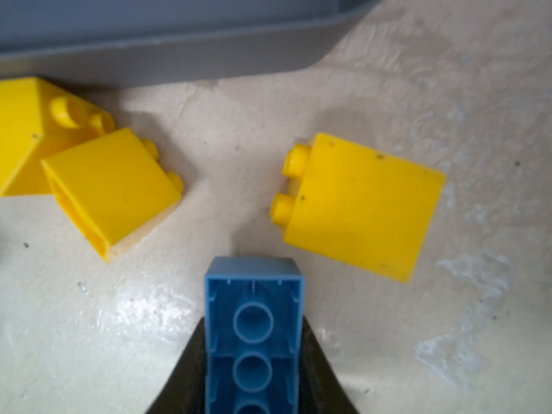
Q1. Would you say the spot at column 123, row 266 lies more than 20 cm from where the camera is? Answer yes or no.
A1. no

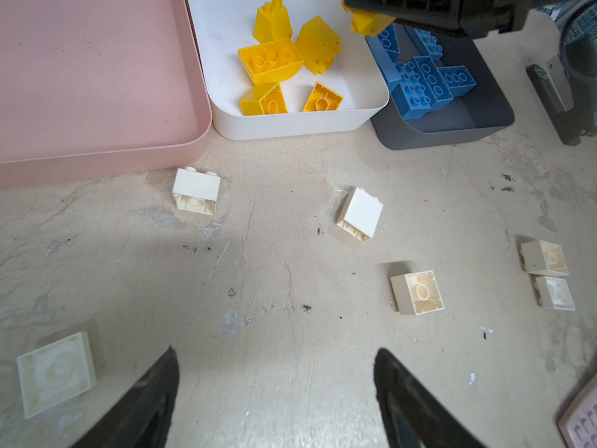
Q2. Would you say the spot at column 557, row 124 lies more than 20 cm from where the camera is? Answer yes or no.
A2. yes

